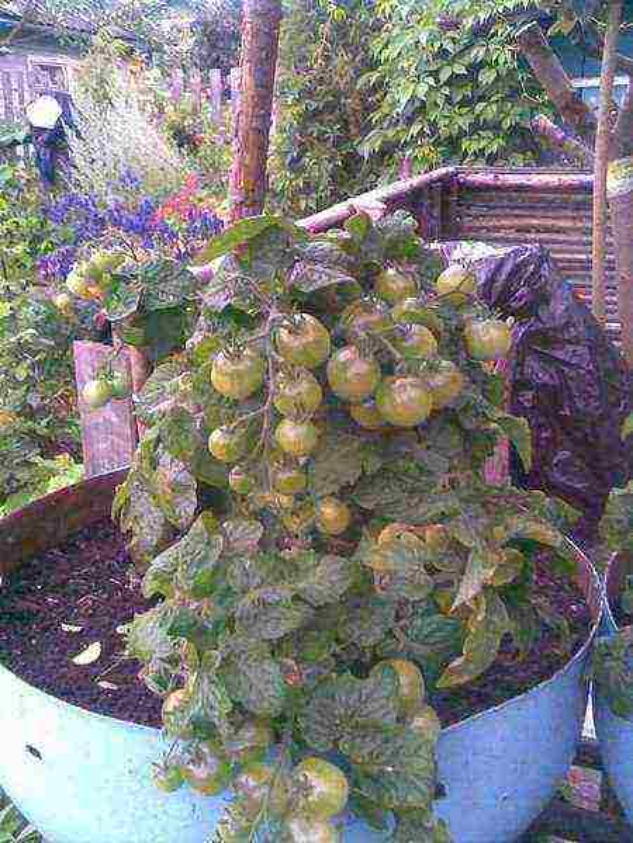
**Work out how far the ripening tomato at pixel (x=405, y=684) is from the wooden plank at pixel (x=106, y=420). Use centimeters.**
69.3 cm.

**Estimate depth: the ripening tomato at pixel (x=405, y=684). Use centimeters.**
98.3 cm.

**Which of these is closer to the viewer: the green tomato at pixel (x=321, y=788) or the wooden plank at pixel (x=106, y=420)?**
The green tomato.

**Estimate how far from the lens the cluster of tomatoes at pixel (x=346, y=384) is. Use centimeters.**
94.8 cm.

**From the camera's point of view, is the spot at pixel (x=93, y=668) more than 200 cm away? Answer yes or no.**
No.

